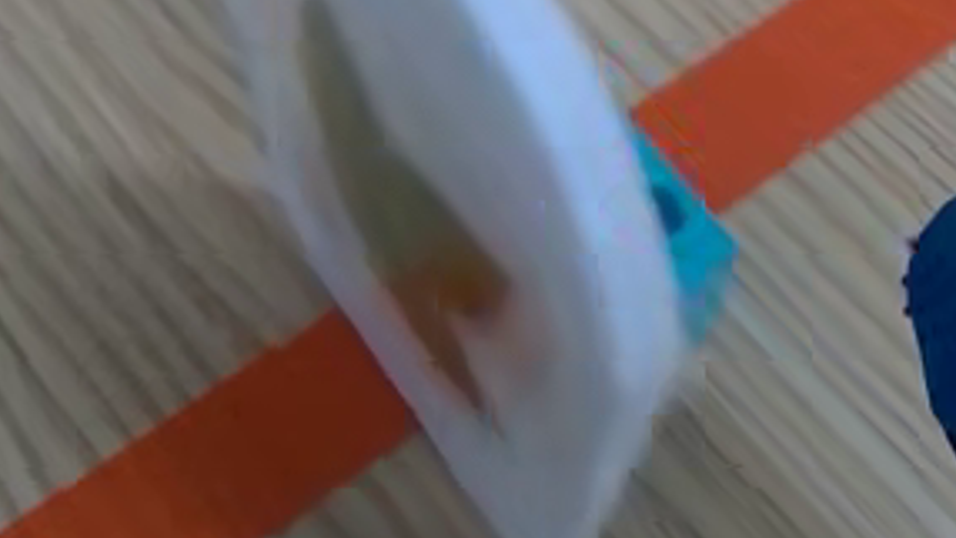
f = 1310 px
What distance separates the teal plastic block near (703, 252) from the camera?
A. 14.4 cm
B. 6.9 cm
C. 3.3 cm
A. 14.4 cm
